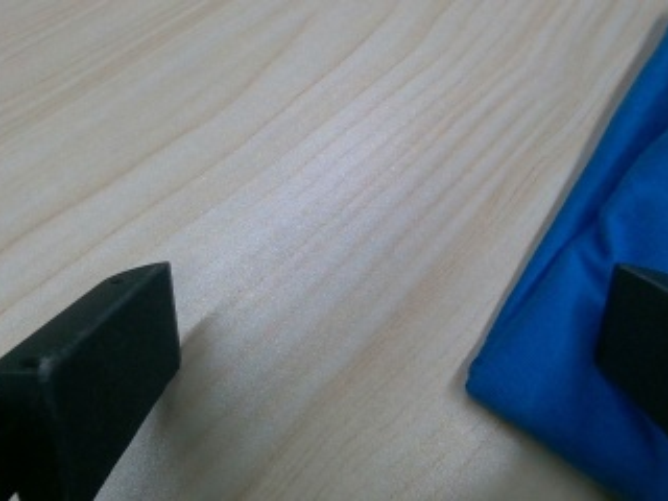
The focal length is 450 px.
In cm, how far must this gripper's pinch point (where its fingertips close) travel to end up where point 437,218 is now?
2.1

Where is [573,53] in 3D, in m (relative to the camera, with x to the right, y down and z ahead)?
(0.079, -0.065, 0.146)

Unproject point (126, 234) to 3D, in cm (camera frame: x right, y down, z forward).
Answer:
(-5.1, -0.4, 11.3)

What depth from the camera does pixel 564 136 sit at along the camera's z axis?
0.129 m

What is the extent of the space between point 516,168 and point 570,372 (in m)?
0.061

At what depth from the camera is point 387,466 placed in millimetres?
88

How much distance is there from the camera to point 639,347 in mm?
76

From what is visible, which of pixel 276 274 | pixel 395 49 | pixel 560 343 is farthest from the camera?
pixel 395 49

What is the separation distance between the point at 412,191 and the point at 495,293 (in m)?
0.034

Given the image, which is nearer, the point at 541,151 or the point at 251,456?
the point at 251,456

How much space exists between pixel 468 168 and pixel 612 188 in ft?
0.116

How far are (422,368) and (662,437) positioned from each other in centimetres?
4.4

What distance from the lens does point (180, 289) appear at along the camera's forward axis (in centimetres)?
10.6

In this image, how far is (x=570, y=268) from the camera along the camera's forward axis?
0.092 meters

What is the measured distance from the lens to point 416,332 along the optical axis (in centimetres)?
10.1

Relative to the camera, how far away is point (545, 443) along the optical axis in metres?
0.082

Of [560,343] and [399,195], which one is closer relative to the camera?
[560,343]

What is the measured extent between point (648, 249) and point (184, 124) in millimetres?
121

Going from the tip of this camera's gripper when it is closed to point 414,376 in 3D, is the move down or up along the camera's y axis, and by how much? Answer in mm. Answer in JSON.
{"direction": "down", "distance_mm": 20}

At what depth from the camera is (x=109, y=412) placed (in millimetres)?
65

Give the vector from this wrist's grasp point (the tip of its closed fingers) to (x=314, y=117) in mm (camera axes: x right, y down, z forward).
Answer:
(-18, -46, 18)

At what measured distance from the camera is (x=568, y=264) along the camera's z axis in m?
0.093

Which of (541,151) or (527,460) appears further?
(541,151)

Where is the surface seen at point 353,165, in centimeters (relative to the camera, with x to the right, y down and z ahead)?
(0.5, -2.3, 12.3)

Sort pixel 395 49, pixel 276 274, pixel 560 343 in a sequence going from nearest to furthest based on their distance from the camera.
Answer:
pixel 560 343 → pixel 276 274 → pixel 395 49

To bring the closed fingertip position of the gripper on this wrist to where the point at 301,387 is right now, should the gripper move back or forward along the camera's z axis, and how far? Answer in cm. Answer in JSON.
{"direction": "back", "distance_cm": 1.8}
